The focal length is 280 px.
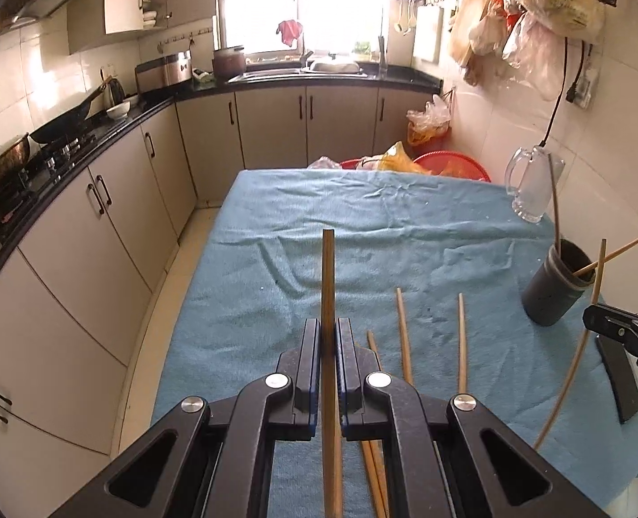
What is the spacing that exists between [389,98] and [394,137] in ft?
0.751

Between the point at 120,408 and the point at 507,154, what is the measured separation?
1731 millimetres

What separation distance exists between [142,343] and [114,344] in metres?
0.207

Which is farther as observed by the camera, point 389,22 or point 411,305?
point 389,22

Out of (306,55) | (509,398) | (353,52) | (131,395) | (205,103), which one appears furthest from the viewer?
(353,52)

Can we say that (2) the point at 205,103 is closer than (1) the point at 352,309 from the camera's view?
No

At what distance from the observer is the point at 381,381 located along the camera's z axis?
7.4 centimetres

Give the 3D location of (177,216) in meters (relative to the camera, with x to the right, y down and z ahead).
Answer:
(-0.803, -0.236, 1.391)

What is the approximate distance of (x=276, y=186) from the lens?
0.506m

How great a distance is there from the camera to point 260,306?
31.5 cm

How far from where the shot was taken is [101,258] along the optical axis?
764 millimetres

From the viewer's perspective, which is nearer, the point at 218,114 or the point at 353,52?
the point at 218,114

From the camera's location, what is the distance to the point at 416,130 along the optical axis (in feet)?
3.689

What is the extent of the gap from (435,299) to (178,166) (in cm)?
150.2

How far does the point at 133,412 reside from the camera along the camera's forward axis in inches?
30.76

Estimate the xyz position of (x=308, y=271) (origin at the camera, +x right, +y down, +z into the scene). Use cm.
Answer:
(-1.3, 1.6, 35.7)

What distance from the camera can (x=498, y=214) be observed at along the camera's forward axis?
0.464 metres

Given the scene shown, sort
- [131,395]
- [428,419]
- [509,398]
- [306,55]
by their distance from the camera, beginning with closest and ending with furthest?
[428,419], [509,398], [131,395], [306,55]

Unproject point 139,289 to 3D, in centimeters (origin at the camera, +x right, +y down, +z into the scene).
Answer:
(-79.8, 13.6, 102.3)

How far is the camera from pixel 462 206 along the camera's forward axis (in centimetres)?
47.6

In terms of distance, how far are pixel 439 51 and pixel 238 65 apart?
46.93 inches

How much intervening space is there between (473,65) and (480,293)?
967mm

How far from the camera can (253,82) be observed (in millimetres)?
1154
